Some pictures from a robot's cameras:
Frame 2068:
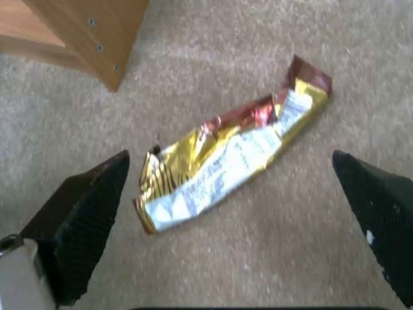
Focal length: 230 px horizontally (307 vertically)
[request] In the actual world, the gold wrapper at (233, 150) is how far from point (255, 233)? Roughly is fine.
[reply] Straight-line distance, the gold wrapper at (233, 150) to point (255, 233): 6 cm.
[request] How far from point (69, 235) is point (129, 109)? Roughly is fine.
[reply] In the real scene, point (129, 109) and point (69, 235) are separated by 23 cm, point to point.
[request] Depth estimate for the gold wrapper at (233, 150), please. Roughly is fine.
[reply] Relative to the camera, the gold wrapper at (233, 150) sits at a depth of 22 cm.
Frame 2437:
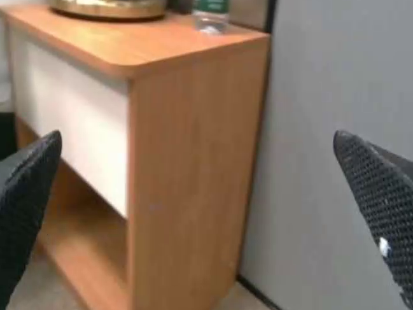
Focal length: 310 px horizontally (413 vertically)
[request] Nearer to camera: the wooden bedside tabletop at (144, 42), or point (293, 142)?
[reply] Checking the wooden bedside tabletop at (144, 42) against point (293, 142), the one with less depth is the wooden bedside tabletop at (144, 42).
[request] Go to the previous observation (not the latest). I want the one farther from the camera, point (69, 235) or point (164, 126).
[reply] Of point (69, 235) and point (164, 126), the more distant from the viewpoint is point (164, 126).
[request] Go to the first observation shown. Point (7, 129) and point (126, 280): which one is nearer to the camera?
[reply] Comparing how far point (7, 129) and point (126, 280) are from the camera, the nearer is point (126, 280).
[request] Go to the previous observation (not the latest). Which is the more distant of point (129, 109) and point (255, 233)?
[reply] Given point (129, 109) and point (255, 233), the farther one from the lens is point (129, 109).
